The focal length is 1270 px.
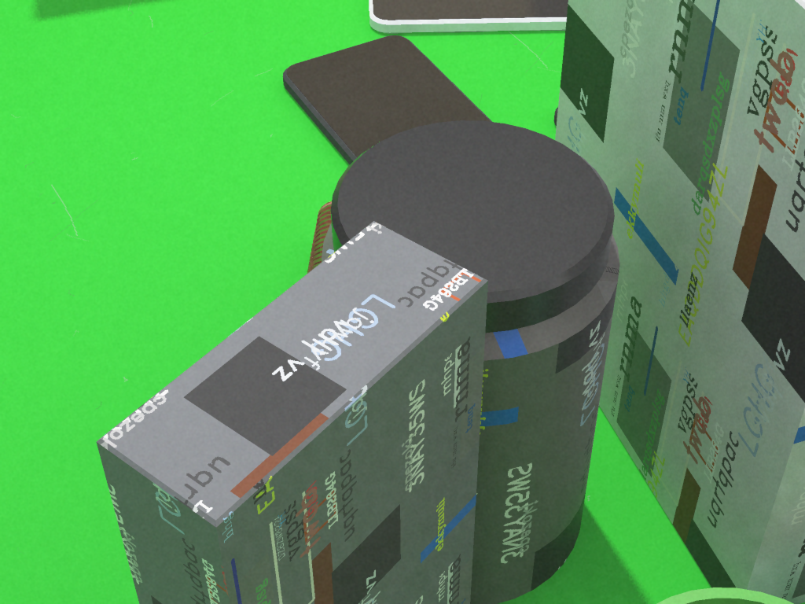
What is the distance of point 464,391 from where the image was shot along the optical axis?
0.32 m

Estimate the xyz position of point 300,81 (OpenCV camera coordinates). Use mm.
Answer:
(-51, -111, 644)

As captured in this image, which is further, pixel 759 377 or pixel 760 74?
pixel 759 377

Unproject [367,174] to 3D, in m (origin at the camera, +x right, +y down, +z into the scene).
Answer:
(-0.010, -0.037, 0.368)

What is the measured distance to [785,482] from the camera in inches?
14.68

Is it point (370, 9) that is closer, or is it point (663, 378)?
point (663, 378)

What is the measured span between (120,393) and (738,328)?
0.812 ft

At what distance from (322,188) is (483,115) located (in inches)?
3.53

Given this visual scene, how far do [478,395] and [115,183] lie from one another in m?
0.32

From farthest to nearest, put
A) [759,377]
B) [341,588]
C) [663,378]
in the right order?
[663,378] → [759,377] → [341,588]

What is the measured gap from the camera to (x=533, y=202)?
1.175 ft

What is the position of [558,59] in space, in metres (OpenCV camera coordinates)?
(0.082, -0.128, 0.672)

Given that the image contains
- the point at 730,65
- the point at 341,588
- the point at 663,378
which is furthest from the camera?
the point at 663,378

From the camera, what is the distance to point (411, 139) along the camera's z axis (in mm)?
380

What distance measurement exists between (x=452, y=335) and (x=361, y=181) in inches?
3.21

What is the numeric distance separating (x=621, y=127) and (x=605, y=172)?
0.02 metres

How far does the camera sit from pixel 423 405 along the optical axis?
0.30 metres

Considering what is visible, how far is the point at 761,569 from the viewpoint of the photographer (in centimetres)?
40.4

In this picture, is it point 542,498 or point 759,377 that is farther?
point 542,498

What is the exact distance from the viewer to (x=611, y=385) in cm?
47.9

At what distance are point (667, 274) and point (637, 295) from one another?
2.7 centimetres

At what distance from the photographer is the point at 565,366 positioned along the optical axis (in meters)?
0.36

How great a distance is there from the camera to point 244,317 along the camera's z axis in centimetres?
53.3
